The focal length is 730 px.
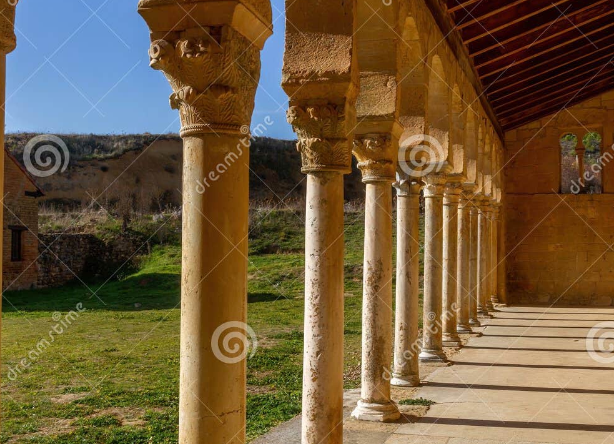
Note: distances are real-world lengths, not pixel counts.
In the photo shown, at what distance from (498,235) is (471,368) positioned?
9.41 meters

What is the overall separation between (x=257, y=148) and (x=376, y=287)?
42.6 m

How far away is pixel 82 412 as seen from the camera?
7415 mm

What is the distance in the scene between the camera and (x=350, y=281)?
20.6m

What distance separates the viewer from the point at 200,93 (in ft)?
9.76

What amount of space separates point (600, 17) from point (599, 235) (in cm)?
860

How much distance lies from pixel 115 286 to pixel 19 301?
318 cm

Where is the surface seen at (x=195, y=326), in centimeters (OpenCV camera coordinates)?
(-46, 43, 299)

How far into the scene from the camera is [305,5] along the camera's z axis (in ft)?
15.1

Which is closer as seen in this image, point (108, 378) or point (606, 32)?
point (108, 378)

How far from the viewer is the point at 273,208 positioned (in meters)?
30.8

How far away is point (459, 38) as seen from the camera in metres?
9.56

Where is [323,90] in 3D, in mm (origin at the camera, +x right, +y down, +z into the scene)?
(98, -775, 4379)

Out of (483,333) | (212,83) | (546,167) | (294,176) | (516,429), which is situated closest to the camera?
(212,83)

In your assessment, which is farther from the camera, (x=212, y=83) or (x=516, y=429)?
(x=516, y=429)

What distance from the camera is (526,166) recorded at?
63.2ft

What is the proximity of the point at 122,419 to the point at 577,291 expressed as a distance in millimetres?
14256

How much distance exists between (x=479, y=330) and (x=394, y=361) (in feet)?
17.5

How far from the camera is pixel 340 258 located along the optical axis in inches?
175

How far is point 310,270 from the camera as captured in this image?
446cm

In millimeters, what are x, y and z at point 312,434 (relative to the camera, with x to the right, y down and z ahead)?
(34, 1281, 4325)

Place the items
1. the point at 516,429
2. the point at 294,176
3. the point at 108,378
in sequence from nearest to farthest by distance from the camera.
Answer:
the point at 516,429, the point at 108,378, the point at 294,176

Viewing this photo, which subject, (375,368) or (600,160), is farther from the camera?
(600,160)
